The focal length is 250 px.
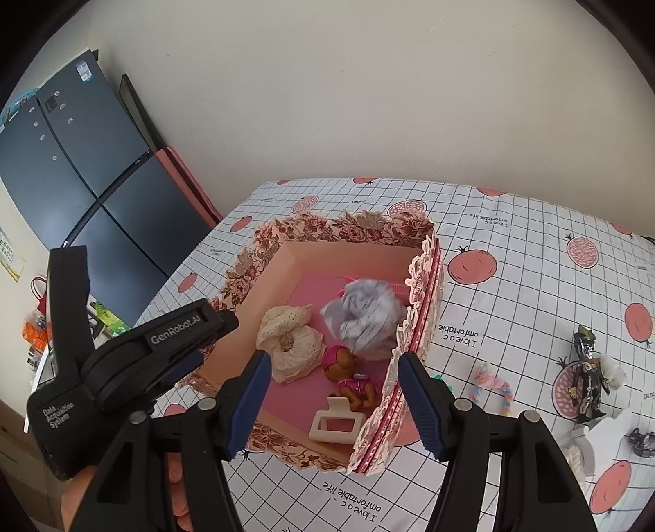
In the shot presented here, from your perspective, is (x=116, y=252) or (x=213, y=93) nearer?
(x=213, y=93)

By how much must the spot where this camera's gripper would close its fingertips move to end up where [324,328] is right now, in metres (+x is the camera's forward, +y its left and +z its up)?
(0.205, 0.011, -0.016)

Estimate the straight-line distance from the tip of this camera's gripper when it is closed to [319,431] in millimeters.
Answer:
140

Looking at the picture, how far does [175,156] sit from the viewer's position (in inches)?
45.76

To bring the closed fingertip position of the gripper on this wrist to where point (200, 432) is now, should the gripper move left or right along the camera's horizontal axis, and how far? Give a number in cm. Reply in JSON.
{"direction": "left", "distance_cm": 4.1}

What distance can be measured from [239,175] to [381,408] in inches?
44.62

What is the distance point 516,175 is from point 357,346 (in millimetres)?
467

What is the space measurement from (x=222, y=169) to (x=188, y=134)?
294mm

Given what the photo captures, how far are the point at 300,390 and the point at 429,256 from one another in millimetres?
211

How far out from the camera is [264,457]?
249 mm

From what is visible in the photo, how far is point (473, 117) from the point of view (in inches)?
13.34

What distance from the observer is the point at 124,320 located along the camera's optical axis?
1.116 meters

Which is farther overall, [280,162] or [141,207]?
[141,207]

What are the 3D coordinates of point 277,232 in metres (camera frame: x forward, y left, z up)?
(0.351, 0.079, 0.082)

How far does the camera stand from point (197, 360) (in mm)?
189

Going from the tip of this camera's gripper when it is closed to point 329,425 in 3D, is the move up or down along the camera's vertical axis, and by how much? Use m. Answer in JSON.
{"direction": "down", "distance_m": 0.107}

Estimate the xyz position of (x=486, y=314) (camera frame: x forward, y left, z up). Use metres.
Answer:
(0.261, -0.184, -0.031)

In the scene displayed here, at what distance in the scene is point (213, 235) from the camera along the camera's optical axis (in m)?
0.689

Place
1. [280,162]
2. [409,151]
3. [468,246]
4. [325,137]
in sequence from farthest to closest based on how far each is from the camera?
1. [280,162]
2. [325,137]
3. [409,151]
4. [468,246]

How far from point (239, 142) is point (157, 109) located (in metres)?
0.757

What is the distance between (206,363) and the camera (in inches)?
10.81

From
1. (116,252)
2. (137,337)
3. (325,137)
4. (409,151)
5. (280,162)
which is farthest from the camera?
(116,252)

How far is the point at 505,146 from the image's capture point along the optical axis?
34.0 cm

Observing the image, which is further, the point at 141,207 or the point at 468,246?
the point at 141,207

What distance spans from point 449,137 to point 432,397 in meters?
0.521

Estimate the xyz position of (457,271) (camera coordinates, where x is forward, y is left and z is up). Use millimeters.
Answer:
(312, -170, 24)

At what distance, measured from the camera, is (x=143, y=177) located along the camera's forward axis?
40.32 inches
